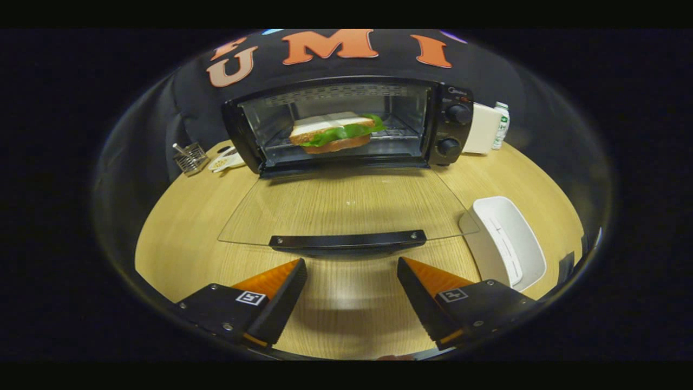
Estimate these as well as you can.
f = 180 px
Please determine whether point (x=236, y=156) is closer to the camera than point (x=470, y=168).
no
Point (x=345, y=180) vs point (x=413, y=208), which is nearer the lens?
Going with point (x=413, y=208).
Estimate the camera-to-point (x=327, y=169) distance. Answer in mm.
It's 289 millimetres away.
